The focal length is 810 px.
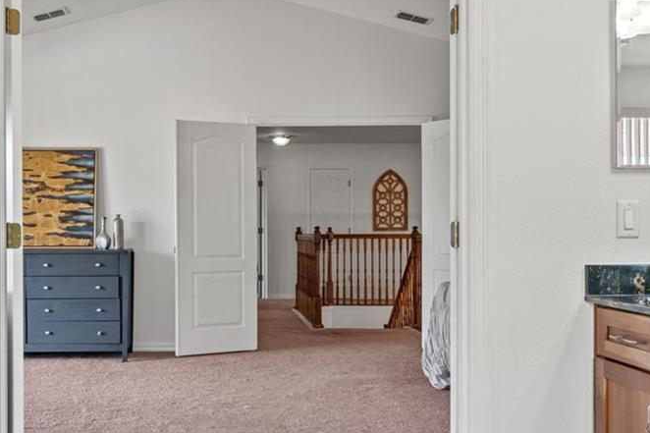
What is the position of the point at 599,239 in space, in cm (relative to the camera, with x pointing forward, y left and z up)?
(279, -89, -8)

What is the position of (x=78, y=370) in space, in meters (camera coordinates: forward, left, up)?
(6.05, 1.93, -1.20)

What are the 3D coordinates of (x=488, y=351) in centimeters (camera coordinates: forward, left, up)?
(272, -52, -44)

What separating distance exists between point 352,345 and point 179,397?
8.86 ft

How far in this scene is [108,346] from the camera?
21.6 ft

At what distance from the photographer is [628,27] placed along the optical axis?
279cm

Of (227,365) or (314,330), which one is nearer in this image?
(227,365)

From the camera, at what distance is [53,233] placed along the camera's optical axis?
6.92 meters

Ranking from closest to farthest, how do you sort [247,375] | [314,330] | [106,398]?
1. [106,398]
2. [247,375]
3. [314,330]

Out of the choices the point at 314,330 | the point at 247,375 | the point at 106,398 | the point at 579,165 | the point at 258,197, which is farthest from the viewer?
the point at 258,197

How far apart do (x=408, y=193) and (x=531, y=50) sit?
375 inches

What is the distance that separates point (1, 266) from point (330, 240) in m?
6.78

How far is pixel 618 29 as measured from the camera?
2.79 meters

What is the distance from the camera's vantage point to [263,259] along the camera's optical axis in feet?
40.0

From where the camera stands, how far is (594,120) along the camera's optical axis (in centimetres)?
278

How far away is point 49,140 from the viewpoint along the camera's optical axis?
7083 millimetres

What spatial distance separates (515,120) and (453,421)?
105 cm

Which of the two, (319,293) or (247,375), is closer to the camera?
(247,375)

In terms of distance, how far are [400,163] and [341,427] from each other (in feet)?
26.6

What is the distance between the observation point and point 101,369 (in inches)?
241

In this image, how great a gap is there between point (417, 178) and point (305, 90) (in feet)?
16.8

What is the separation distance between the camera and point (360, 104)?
7.43 metres
